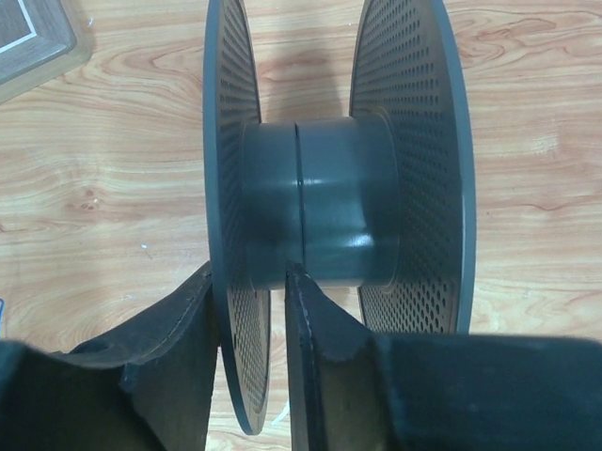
- Compared with pixel x=434, y=319, is pixel x=24, y=140 farther from the camera? True or false?
- True.
- Next, the distance between pixel x=402, y=216 and pixel x=548, y=38. Reply in plain English.
- The 3D distance between pixel x=402, y=216 and pixel x=548, y=38 comes to 22.5 cm.
- How far away does pixel x=402, y=216 sit from the point where this was shot? Reply in plain English.
- The distance from the camera to pixel x=402, y=216 is 16.6 cm.
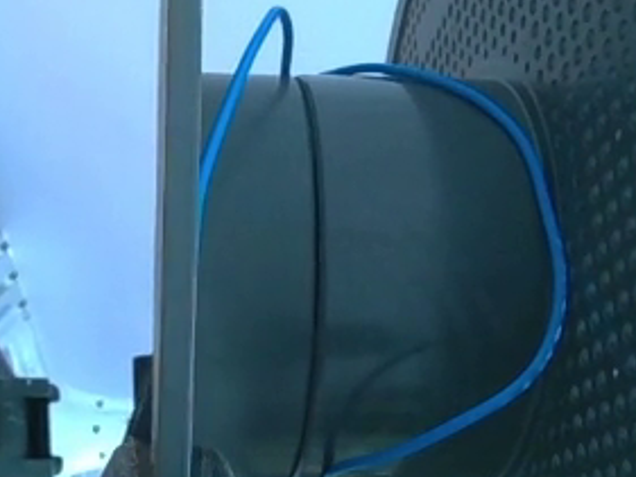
- Compared with pixel x=621, y=299, is pixel x=404, y=457 farther from the camera? True or false?
- True.
- Next, the distance between pixel x=73, y=84 and pixel x=139, y=188. Reply in plain English.
- The 3D distance between pixel x=73, y=84 and pixel x=139, y=188 comes to 10.5 cm.
- How far away does pixel x=139, y=188 sit from the point where this was shot? Reply in plain English.
- The distance from the camera to pixel x=139, y=188 is 86.3 cm.
